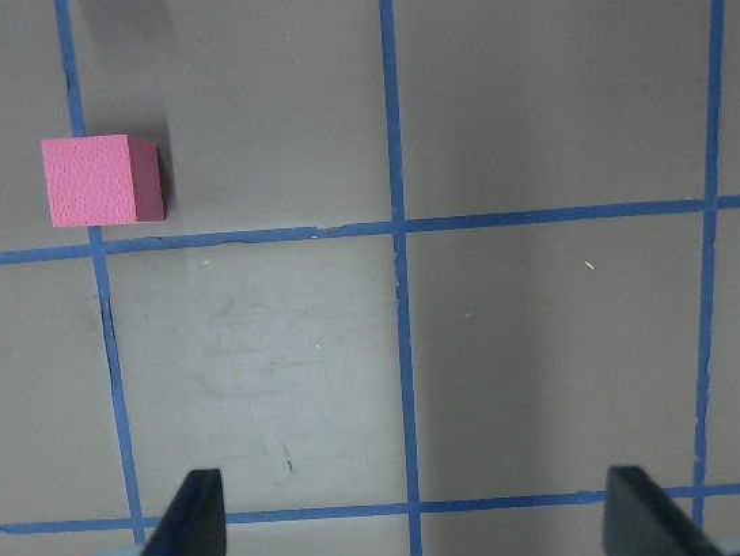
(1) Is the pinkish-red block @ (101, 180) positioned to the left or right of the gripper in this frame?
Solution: left
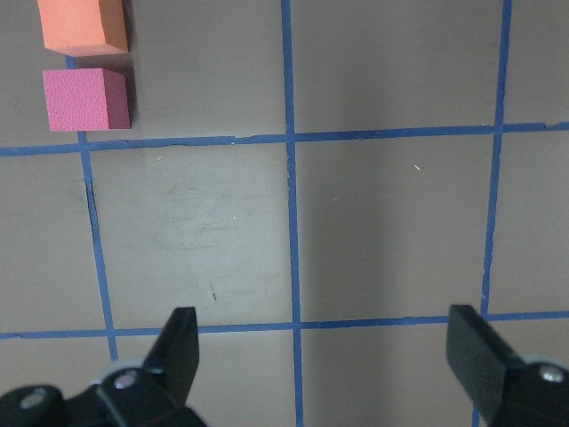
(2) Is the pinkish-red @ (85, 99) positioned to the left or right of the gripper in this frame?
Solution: left
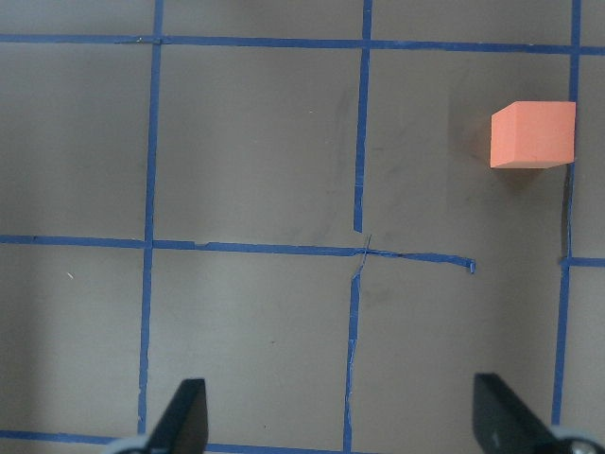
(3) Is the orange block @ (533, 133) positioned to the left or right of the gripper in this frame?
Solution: right
